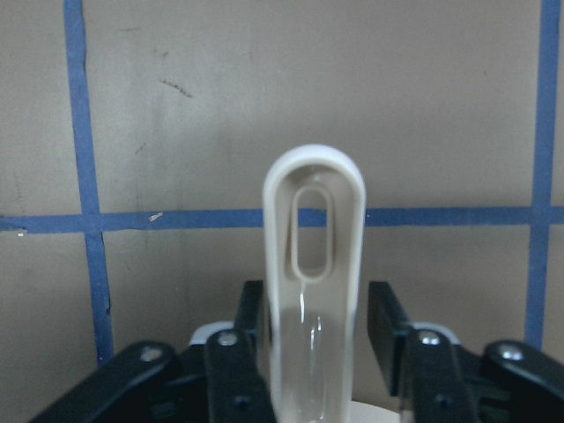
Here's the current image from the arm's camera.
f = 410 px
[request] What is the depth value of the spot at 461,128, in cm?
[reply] 20.6 cm
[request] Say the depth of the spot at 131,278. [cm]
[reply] 22.1 cm
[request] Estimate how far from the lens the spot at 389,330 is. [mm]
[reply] 118 mm
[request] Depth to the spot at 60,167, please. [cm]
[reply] 21.8 cm
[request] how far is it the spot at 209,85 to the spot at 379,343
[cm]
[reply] 15.1 cm
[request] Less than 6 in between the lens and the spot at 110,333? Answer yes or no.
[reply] no
